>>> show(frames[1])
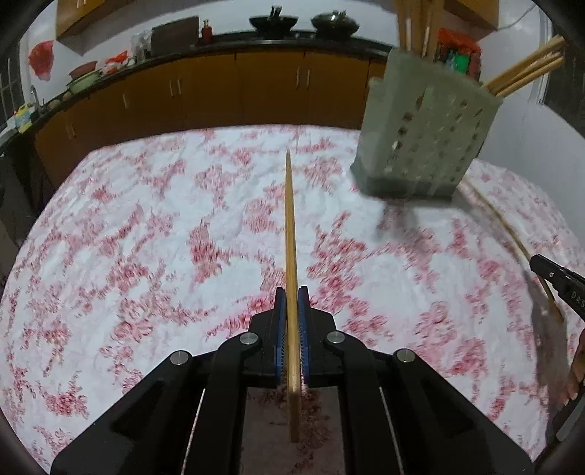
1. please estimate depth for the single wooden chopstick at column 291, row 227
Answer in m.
0.158 metres
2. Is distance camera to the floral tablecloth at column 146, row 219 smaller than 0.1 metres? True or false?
false
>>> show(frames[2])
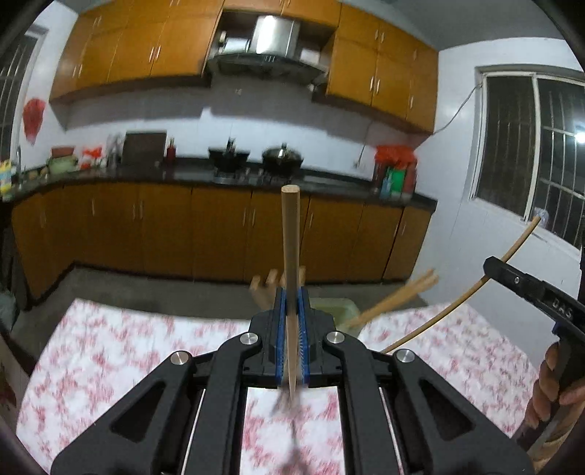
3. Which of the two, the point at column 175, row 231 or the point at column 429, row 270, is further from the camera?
the point at column 429, row 270
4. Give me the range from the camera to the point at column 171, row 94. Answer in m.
1.449 metres
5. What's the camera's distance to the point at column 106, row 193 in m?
1.123 metres
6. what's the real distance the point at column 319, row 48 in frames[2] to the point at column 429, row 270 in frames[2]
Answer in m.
2.272 metres
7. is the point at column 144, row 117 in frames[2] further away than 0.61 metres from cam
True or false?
true
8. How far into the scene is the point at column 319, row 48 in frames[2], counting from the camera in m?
1.521 metres
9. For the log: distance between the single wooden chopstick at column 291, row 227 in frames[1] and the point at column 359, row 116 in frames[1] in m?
1.384 metres
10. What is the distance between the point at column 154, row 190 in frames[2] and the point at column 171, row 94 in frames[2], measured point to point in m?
0.974 metres
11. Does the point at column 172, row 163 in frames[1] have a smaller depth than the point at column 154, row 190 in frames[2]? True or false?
true
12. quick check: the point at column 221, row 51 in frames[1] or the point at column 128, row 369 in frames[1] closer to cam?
the point at column 128, row 369 in frames[1]
